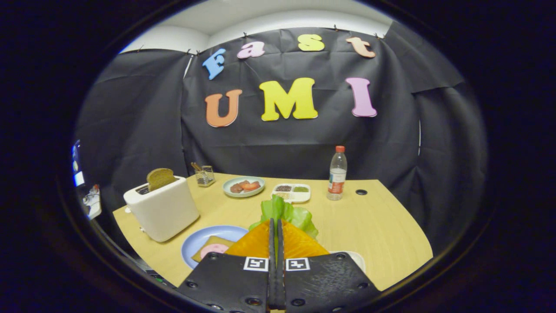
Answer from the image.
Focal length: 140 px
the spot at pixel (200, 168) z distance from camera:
0.649 m
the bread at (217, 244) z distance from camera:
0.235 m
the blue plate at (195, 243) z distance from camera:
0.238 m
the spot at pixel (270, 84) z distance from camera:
0.806 m
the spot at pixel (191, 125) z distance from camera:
0.935 m
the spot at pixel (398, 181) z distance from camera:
0.719 m
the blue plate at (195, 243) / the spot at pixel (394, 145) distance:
1.110 m
